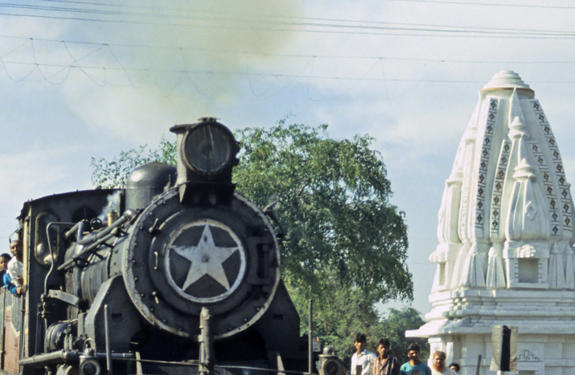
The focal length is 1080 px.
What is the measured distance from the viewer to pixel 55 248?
1424cm

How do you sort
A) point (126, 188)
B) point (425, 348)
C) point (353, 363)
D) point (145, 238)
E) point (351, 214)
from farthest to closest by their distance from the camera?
1. point (425, 348)
2. point (351, 214)
3. point (353, 363)
4. point (126, 188)
5. point (145, 238)

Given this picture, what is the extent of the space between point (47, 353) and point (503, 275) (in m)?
18.8

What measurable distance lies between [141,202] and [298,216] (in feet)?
69.2

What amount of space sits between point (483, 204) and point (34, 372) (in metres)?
17.8

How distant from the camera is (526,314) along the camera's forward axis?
28.7m

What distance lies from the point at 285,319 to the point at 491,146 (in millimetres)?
18765

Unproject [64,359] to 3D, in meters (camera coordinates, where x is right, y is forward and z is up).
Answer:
(-2.36, 11.30, -1.82)

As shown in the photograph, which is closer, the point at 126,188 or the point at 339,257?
the point at 126,188

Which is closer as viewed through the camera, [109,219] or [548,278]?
[109,219]

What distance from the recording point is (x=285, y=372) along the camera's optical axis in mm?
11121

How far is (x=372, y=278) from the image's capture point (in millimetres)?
35530

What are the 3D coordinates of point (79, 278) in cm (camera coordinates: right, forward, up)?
(-254, 1306, -111)

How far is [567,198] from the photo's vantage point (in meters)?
29.8

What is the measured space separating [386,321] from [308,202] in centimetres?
3857

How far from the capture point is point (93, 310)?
37.3 ft

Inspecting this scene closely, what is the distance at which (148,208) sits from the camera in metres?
11.4

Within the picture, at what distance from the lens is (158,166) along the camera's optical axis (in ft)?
43.6

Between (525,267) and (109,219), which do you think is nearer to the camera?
(109,219)

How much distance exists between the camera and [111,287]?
11.3m

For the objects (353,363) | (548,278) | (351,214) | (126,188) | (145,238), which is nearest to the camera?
(145,238)

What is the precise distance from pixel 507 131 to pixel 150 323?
2007 centimetres

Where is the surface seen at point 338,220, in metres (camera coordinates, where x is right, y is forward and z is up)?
(1.59, 34.08, -1.06)
